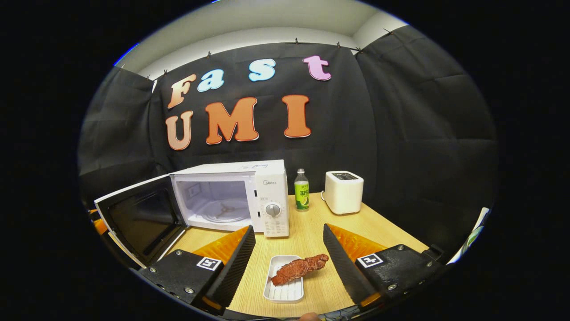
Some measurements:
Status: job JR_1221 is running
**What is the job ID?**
JR_1221

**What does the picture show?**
A fisheye view of an open gripper over a wooden table with a white microwave, a bottle, a small white appliance and reddish-brown food on a white tray, in front of a black curtain with colourful letters.

**Distance of the white microwave located at column 249, row 196 from the lens in mm? Answer in JSON.**
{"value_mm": 397}

**As seen in the photo, which lies farther from the camera: point column 215, row 129 or point column 211, row 197? Answer in JSON.**
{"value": "point column 215, row 129"}

**Tell me if point column 201, row 188 is nearer to the camera than 250 millimeters. Answer in JSON.**
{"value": false}

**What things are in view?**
Microwave, green bottle, white appliance, tray, brown food, gripper, wall letters

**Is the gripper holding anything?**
No, the gripper's jaws are open and not holding anything.

**Are the camera and point column 263, row 223 less than 300 millimeters apart? Answer in JSON.**
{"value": false}

